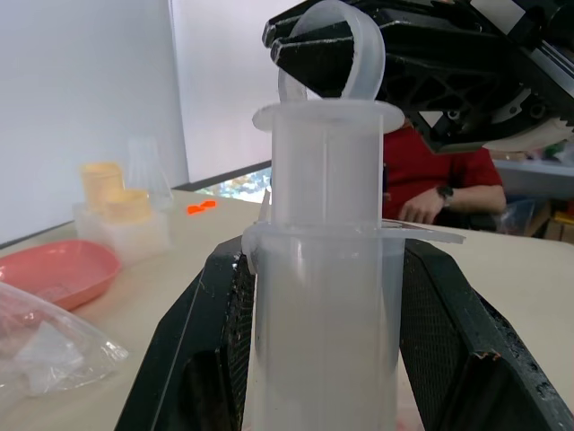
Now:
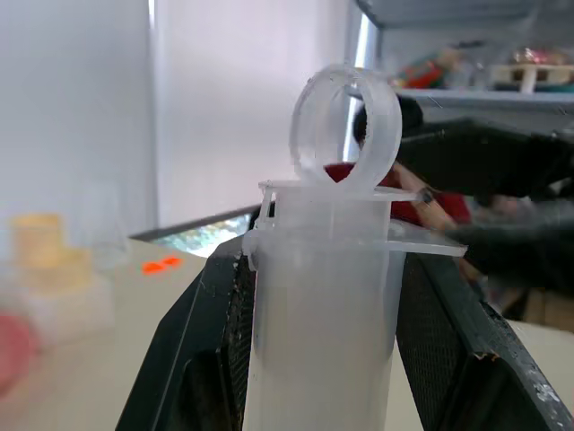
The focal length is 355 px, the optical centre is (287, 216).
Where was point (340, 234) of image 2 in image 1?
moved
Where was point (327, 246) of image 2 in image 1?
moved
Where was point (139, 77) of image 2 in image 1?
[158, 40]
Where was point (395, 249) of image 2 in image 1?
moved
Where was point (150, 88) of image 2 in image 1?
[169, 50]
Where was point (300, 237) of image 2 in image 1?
moved
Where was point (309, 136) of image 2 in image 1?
moved
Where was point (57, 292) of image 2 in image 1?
[125, 224]
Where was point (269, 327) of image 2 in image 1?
moved
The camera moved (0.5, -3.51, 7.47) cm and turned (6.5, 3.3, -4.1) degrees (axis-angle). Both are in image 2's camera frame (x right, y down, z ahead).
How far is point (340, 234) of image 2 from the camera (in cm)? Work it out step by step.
Same point in image 1: it moved, so can't triangulate
Depth by eye ~ 8.2 cm
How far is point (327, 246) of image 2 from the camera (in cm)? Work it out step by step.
Same point in image 1: it moved, so can't triangulate
Depth by eye ~ 7.9 cm
